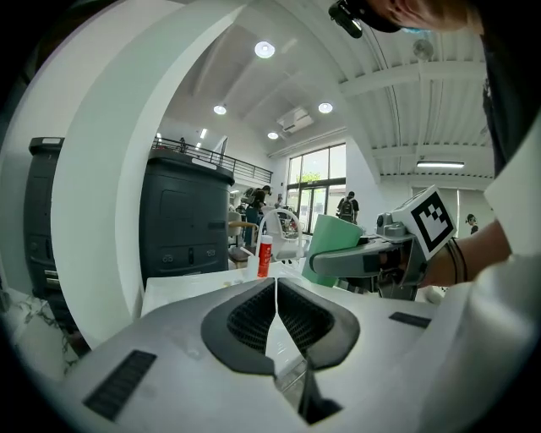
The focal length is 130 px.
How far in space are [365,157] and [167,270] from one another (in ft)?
12.024

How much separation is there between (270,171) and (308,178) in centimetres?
227.5

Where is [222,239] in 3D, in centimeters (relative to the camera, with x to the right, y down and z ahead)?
(-29.7, 13.7, 73.0)

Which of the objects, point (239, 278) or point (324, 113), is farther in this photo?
point (324, 113)

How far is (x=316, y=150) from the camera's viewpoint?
5.588m

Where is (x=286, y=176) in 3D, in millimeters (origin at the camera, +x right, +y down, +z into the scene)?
(738, -2178, 6658)

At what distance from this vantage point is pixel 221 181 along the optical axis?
0.690 m

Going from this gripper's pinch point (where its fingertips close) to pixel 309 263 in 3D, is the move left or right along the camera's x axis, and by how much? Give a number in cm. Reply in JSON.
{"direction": "right", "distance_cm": 3.8}

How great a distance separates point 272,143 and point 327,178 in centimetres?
376.0

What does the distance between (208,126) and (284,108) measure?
3.248 metres

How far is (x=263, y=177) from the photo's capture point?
6.871m

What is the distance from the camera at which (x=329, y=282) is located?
14.2 centimetres

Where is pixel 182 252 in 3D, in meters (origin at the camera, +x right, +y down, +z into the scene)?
(-0.433, 0.171, 0.529)

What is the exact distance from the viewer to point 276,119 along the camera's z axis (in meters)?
4.919

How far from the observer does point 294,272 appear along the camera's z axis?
0.681 m

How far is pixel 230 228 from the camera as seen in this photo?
52.45 inches

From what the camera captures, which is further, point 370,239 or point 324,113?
point 324,113

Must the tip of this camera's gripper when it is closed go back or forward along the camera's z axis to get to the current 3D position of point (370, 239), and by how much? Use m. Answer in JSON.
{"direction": "forward", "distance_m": 0.043}

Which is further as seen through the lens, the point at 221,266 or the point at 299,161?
the point at 299,161

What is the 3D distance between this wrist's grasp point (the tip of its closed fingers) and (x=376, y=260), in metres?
0.104

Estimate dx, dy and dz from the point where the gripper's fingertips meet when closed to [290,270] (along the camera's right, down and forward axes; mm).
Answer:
(96, 256, 594)

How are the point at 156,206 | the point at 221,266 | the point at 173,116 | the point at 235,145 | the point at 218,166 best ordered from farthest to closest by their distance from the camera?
the point at 235,145 > the point at 173,116 > the point at 221,266 > the point at 218,166 > the point at 156,206

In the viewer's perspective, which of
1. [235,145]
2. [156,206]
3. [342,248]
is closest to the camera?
[342,248]

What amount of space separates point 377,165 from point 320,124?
125.39 inches

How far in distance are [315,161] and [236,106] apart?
168.87 inches

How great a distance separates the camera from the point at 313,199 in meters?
5.799

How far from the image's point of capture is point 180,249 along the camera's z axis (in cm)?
52.2
